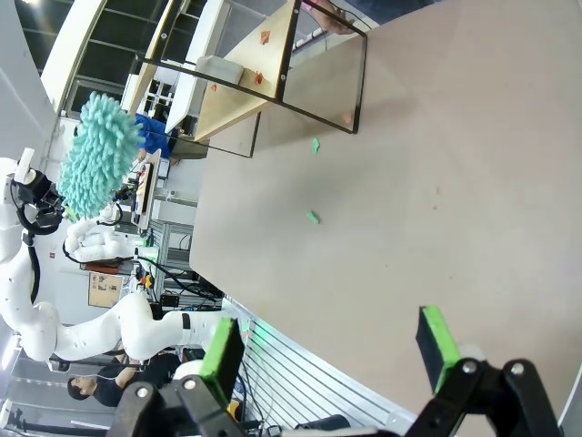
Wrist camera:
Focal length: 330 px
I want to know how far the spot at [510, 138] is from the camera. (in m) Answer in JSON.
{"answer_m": 0.301}
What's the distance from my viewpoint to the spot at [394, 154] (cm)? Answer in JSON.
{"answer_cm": 44.9}
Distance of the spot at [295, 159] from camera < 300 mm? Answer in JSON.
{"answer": false}
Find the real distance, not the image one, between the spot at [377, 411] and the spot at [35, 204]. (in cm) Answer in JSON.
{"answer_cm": 78.8}
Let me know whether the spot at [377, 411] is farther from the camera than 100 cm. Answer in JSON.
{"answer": false}
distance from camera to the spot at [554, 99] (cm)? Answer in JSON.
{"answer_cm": 25.1}
